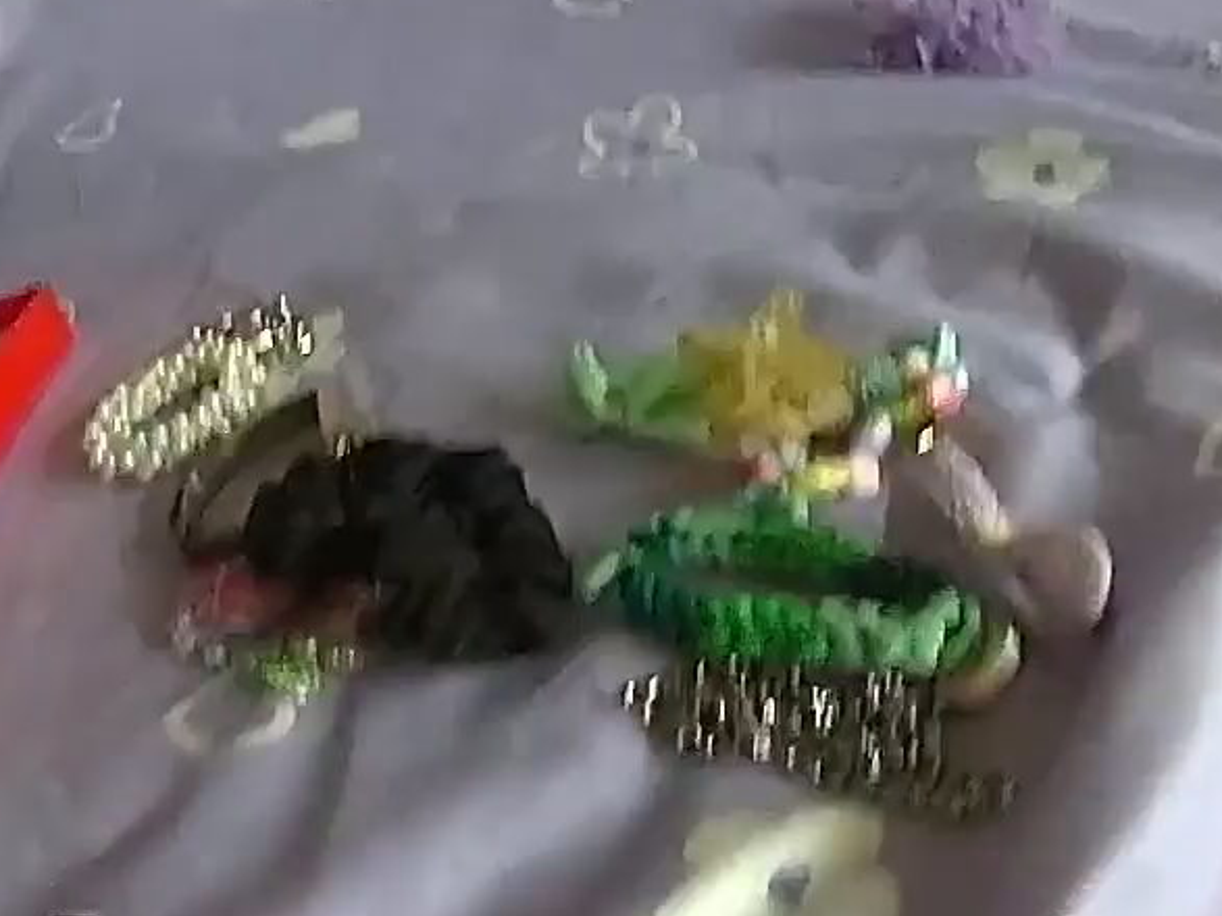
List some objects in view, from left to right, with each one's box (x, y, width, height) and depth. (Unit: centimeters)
- pearl bracelet: [83, 298, 260, 187], 39.8 cm
- black hair scrunchie: [237, 437, 342, 225], 27.5 cm
- green braided bracelet: [581, 489, 408, 190], 27.7 cm

